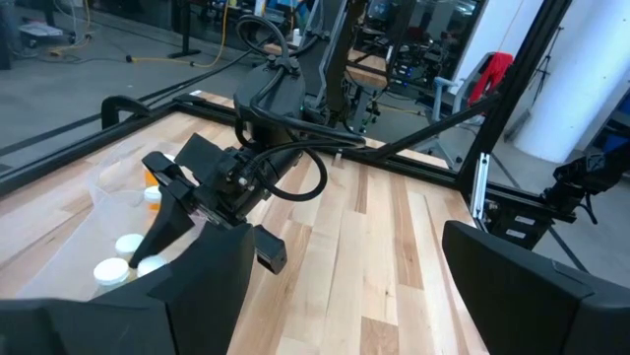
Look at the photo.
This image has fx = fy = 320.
(1) Calculate the end-effector-frame translation, excluding approach, that aligns the gripper with the white cap @ (112, 267). Reply in plain English.
Solution: 7.8 in left and 4.6 in down, roughly.
(2) How much distance separates the camera from the white cap @ (112, 267)? Reply in plain English.
Solution: The depth is 11.4 in.
